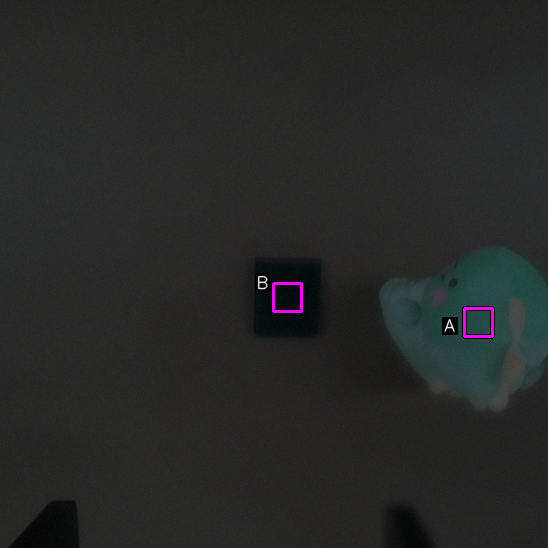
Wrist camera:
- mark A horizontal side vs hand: right
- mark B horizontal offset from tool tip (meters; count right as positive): 0.032
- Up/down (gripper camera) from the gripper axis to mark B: up
